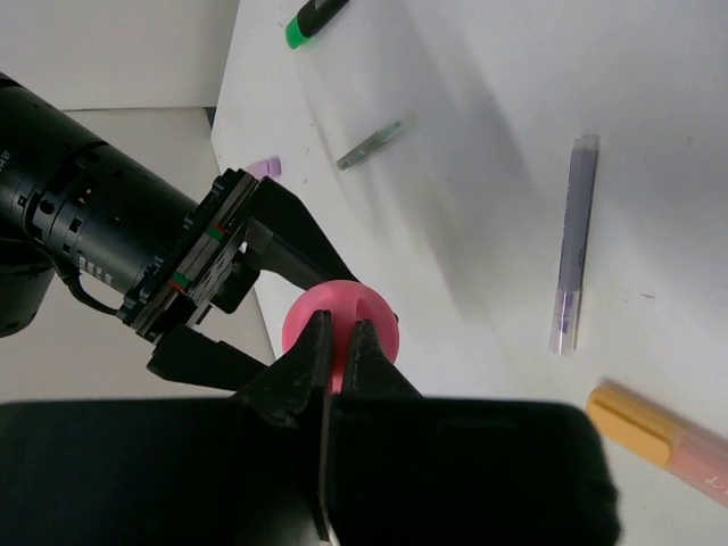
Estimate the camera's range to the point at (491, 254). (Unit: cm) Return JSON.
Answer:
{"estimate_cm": 29.8}
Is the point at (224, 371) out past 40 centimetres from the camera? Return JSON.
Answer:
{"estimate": false}
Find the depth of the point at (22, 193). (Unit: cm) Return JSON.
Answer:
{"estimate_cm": 18.3}
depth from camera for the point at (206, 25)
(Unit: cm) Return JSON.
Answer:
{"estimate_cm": 68.0}
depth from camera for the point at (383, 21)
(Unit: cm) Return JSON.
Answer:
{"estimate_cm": 35.1}
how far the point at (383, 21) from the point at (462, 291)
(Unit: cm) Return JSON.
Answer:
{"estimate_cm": 22.2}
